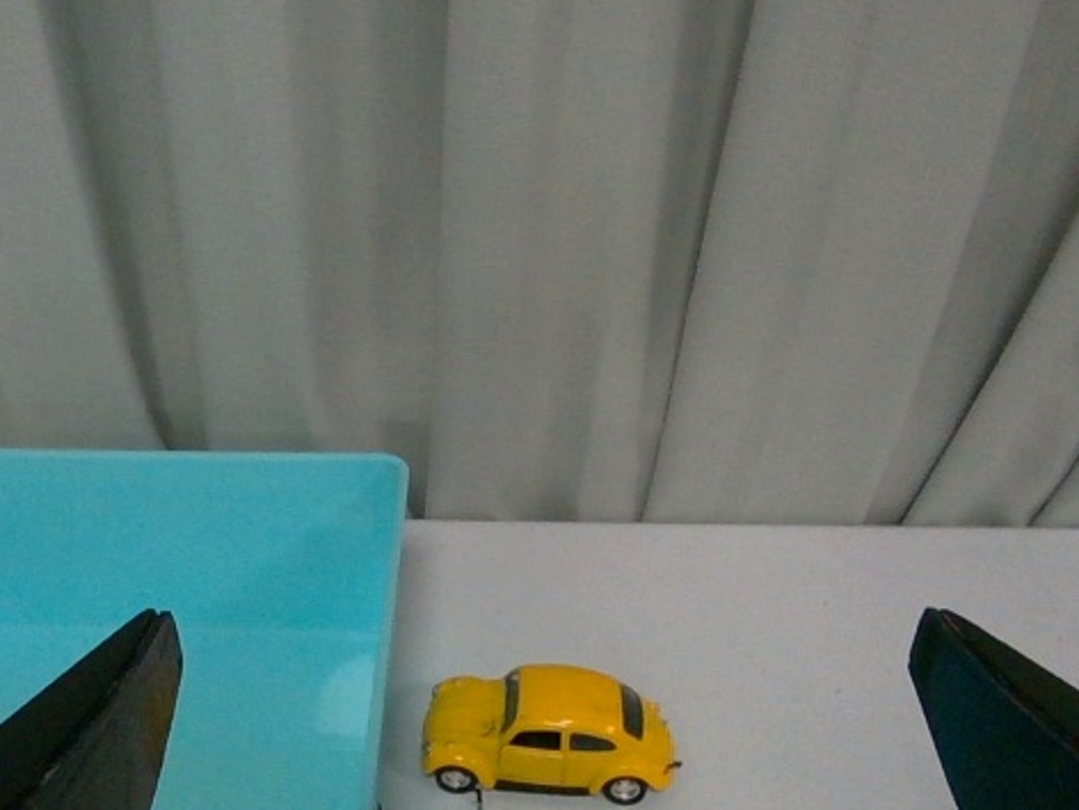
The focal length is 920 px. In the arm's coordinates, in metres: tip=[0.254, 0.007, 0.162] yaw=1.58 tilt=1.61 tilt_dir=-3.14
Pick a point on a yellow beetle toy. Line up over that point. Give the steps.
Yellow beetle toy: pixel (549, 733)
Going straight down, the gripper lands: below the picture
Error right in the picture ~ 0.037 m
Error up in the picture ~ 0.186 m
Picture right, in the arm's axes = (cos(yaw), sin(yaw)) = (cos(1.58), sin(1.58)) = (-0.009, 1.000)
Picture up, in the arm's axes = (-sin(yaw), cos(yaw)) = (-1.000, -0.009)
Move = error right * picture right + error up * picture up = 0.037 * (-0.009, 1.000) + 0.186 * (-1.000, -0.009) = (-0.186, 0.035) m
Goal = tip + move = (0.254, 0.007) + (-0.186, 0.035) = (0.068, 0.042) m
Length of the move = sqrt((-0.186)**2 + 0.035**2) = 0.189 m
Lined up to begin with (within 0.02 m)? 0.189 >= 0.02, so no
